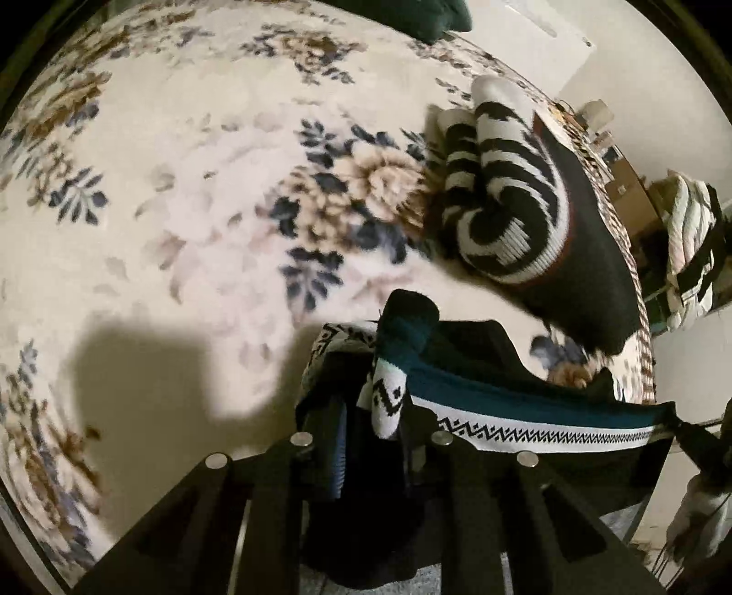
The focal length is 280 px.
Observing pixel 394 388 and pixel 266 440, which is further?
pixel 266 440

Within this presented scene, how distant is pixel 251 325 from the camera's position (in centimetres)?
14.1

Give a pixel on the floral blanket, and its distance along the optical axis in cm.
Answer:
[206,192], 15.1 cm

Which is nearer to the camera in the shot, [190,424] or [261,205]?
[190,424]

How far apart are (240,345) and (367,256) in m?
0.09

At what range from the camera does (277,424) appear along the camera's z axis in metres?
0.13

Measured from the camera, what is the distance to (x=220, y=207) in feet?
0.50

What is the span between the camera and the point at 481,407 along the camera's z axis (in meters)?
0.13

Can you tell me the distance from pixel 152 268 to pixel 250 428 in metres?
0.11

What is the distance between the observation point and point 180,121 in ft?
0.52

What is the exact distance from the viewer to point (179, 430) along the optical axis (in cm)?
11.2

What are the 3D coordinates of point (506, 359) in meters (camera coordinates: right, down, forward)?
(0.092, 0.032, 0.167)

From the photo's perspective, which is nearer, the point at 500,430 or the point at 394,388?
the point at 394,388

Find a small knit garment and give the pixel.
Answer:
[525, 412]

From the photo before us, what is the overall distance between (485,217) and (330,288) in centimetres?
10.7

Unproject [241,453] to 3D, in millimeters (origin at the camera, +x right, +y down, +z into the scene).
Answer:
(-64, 73, 120)

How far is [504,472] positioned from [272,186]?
197mm

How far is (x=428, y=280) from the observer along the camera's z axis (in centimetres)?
18.7

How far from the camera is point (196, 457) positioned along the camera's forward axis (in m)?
0.11
